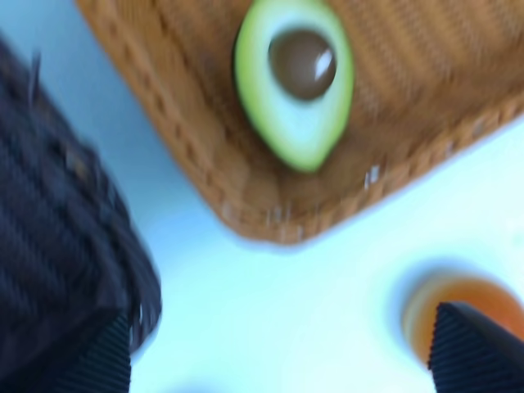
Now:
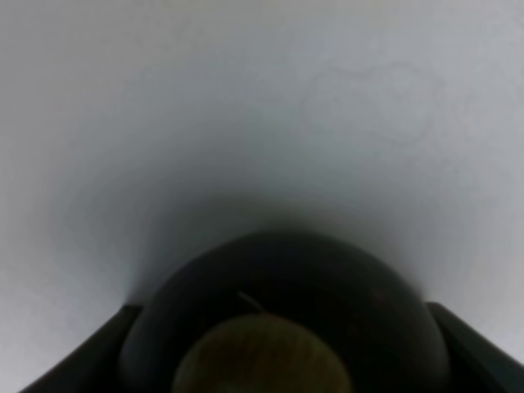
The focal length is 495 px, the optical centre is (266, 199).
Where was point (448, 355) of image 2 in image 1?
on the gripper
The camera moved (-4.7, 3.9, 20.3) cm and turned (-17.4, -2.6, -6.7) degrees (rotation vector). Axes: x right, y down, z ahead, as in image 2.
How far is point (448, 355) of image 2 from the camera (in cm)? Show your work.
Match in image 1: it moves with the camera, so can't triangulate
Depth by eye ≈ 9.5 cm
